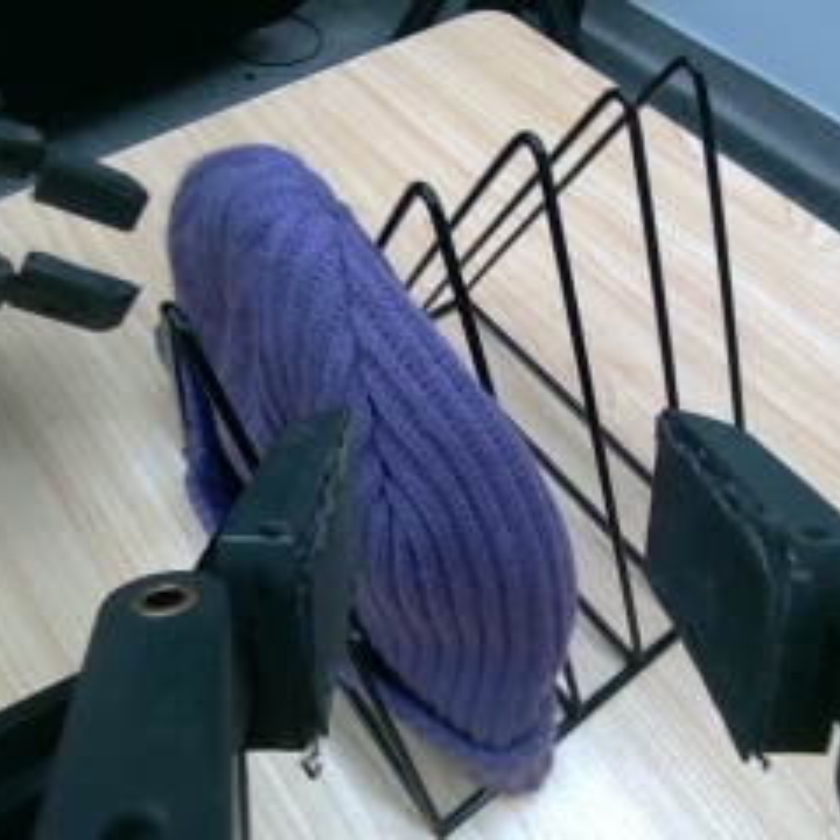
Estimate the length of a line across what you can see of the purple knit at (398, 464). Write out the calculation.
Real span: about 18.8 cm
Opposite edges: (234, 151), (552, 755)
Apparent span = sqrt((552 - 234)^2 + (755 - 151)^2) = 683 px
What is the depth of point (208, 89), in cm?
153.1
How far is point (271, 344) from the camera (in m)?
0.170
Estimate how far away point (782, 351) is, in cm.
37.7
